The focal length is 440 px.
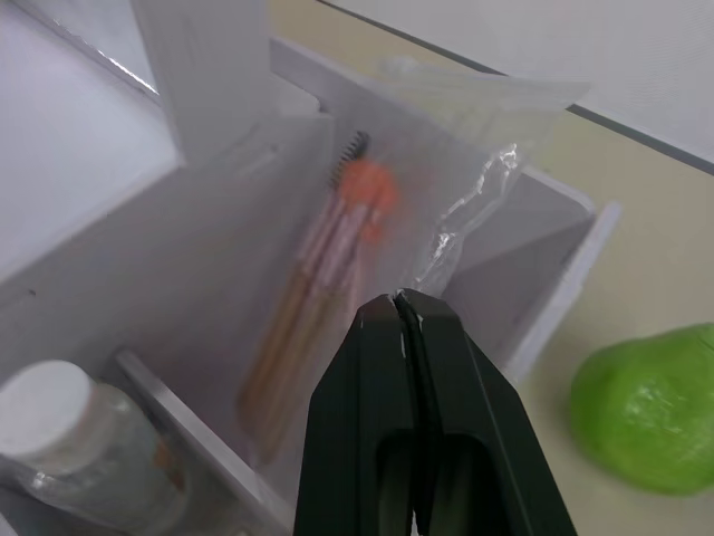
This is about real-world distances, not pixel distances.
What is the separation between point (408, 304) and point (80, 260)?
0.322 ft

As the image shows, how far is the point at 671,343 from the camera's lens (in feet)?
0.639

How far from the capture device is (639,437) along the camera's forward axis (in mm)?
185

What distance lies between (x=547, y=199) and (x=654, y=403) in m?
0.111

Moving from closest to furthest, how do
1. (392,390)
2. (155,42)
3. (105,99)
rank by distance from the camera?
(392,390) → (155,42) → (105,99)

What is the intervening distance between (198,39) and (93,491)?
4.81 inches

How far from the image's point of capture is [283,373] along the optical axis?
0.160m

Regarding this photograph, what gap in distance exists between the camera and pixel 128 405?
0.124 meters

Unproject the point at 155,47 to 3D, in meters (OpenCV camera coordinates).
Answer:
(-0.050, -0.053, 0.107)

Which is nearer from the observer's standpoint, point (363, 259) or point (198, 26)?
point (198, 26)

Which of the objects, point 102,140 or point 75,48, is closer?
point 102,140

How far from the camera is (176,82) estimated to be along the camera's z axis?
0.117 meters

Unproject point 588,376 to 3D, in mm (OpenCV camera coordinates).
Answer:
(113, 56, 217)

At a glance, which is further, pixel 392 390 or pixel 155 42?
pixel 155 42

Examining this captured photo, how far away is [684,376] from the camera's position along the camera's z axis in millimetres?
182

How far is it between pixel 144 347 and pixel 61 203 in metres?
0.056

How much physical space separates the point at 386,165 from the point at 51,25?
0.165 meters

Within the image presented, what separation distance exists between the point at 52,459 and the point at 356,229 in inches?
4.10

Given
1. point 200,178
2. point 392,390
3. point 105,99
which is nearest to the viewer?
point 392,390

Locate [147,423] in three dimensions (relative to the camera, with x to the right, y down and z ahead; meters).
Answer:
(-0.065, 0.049, 0.133)

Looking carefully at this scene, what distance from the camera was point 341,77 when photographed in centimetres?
17.2

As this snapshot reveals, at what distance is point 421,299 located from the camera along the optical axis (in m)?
0.086

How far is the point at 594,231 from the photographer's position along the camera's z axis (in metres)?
0.129
